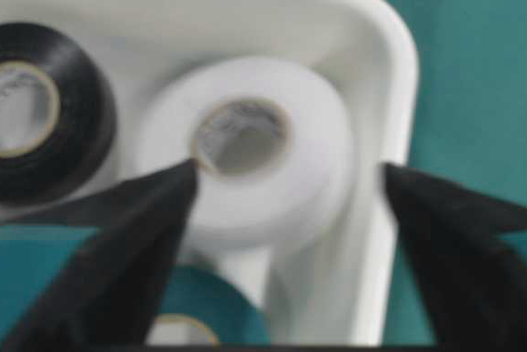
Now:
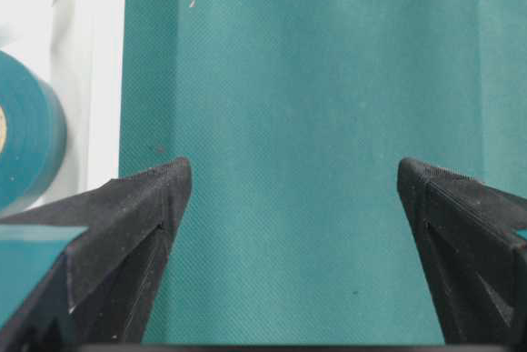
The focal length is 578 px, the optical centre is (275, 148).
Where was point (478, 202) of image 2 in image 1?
on the gripper
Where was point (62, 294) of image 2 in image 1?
on the gripper
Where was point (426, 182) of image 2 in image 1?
on the gripper
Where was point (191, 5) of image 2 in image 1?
hidden
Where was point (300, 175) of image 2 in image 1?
out of view
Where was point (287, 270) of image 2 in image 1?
out of view
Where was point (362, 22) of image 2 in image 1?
out of view
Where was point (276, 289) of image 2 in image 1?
out of view
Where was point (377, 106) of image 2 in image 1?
out of view
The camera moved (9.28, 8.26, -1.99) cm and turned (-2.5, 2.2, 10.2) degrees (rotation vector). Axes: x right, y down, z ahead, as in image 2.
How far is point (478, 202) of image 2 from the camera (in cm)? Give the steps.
Match in image 1: it moves with the camera, so can't triangulate
Depth ≈ 11.9 cm
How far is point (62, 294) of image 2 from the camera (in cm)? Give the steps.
Match in image 1: it moves with the camera, so can't triangulate
Depth ≈ 9.4 cm
